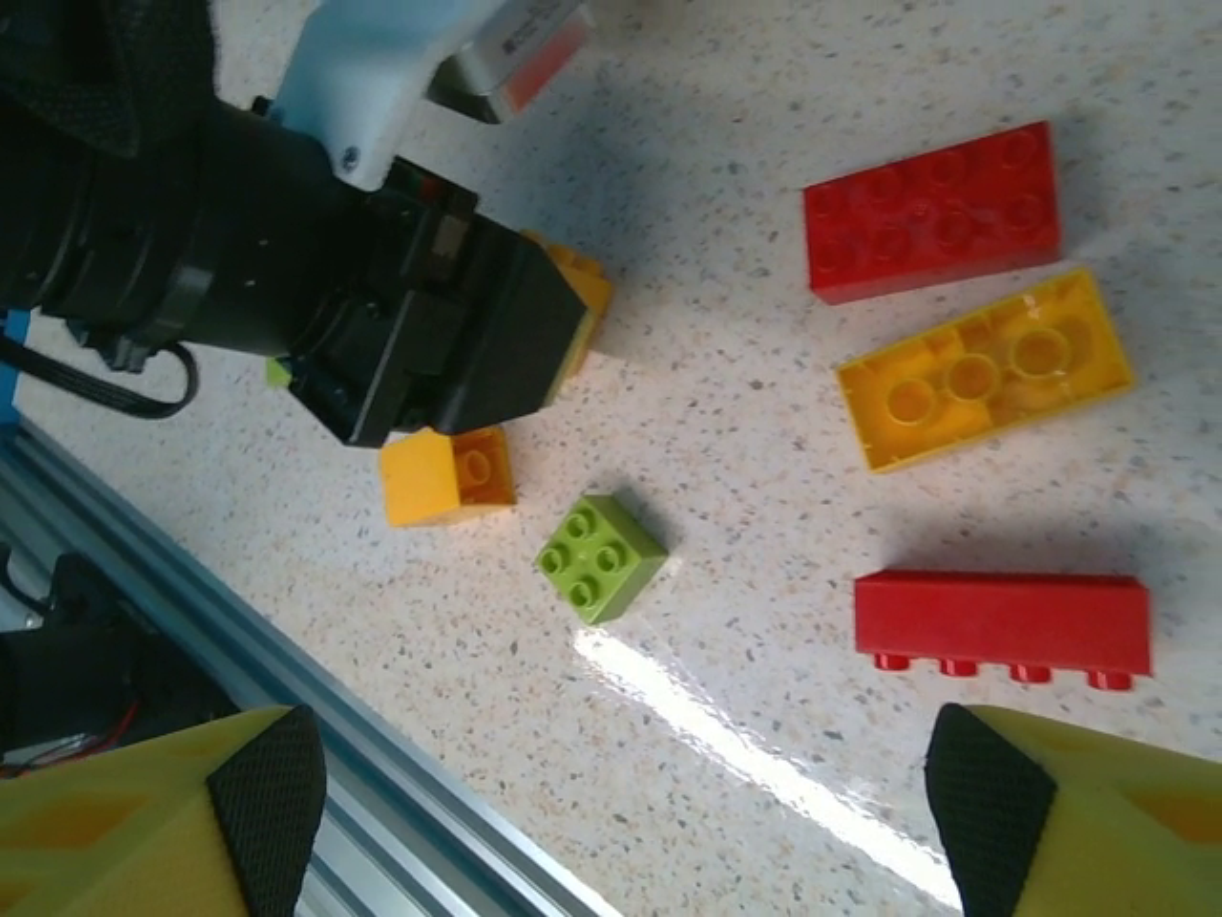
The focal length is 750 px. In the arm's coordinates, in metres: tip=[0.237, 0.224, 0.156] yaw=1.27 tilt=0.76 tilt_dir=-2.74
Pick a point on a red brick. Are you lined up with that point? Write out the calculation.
Red brick: at (934, 213)
Where the gripper would land if lowered straight down: (860, 633)
Offset right in the picture ~ 0.021 m
Offset up in the picture ~ 0.110 m
Picture right, in the arm's axes = (cos(yaw), sin(yaw)) = (cos(1.27), sin(1.27)) = (0.296, 0.955)
Picture up, in the arm's axes = (-sin(yaw), cos(yaw)) = (-0.955, 0.296)
Move = offset right * picture right + offset up * picture up = 0.021 * (0.296, 0.955) + 0.110 * (-0.955, 0.296) = (-0.099, 0.053) m
New position = tip + move = (0.237, 0.224) + (-0.099, 0.053) = (0.138, 0.277) m
Length of the move = sqrt((-0.099)**2 + 0.053**2) = 0.112 m
Lined up (within 0.02 m)? 0.112 >= 0.02, so no
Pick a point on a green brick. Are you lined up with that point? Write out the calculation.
Green brick: at (602, 558)
Where the gripper would land if lowered straight down: (860, 633)
Offset right in the picture ~ -0.085 m
Offset up in the picture ~ 0.019 m
Picture right, in the arm's axes = (cos(yaw), sin(yaw)) = (cos(1.27), sin(1.27)) = (0.296, 0.955)
Picture up, in the arm's axes = (-sin(yaw), cos(yaw)) = (-0.955, 0.296)
Move = offset right * picture right + offset up * picture up = -0.085 * (0.296, 0.955) + 0.019 * (-0.955, 0.296) = (-0.043, -0.076) m
New position = tip + move = (0.237, 0.224) + (-0.043, -0.076) = (0.194, 0.148) m
Length of the move = sqrt((-0.043)**2 + (-0.076)**2) = 0.087 m
Lined up (within 0.02 m)? 0.087 >= 0.02, so no
